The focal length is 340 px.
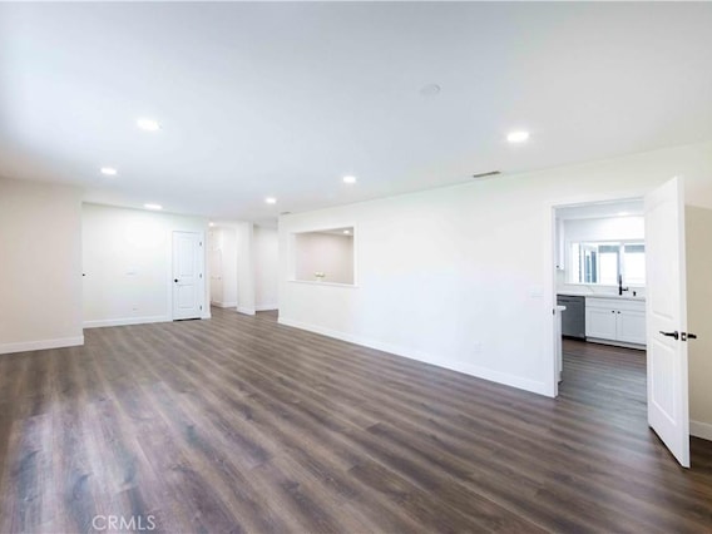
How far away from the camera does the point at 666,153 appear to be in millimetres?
3167

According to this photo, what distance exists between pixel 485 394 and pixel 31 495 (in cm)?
381

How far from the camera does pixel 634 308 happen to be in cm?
569

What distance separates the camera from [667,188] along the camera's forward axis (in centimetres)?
274

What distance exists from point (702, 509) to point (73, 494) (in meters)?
3.75

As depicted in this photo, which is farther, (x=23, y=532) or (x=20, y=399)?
(x=20, y=399)

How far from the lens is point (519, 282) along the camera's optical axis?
4.10 meters

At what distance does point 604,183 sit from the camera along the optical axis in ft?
11.5

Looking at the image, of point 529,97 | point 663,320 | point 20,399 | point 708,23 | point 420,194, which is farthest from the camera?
point 420,194

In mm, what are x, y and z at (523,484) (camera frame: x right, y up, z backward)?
(1088, -1414, -2248)

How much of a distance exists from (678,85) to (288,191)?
438cm

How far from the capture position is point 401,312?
5.46 meters

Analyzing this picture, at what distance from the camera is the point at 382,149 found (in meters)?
3.36

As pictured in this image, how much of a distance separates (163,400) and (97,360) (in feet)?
7.35

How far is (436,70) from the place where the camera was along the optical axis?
2007mm

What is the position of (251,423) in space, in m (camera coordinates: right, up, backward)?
(-0.93, -1.39, -3.05)

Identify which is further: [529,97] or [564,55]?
[529,97]

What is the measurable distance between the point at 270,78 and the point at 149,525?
8.64 feet

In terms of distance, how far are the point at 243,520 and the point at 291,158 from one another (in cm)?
313

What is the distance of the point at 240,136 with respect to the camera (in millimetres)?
3065

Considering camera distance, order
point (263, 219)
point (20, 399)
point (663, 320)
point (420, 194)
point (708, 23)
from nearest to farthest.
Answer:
1. point (708, 23)
2. point (663, 320)
3. point (20, 399)
4. point (420, 194)
5. point (263, 219)

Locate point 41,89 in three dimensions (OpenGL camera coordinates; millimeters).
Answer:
(-2083, 1177, -2272)

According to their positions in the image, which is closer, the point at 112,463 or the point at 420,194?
the point at 112,463
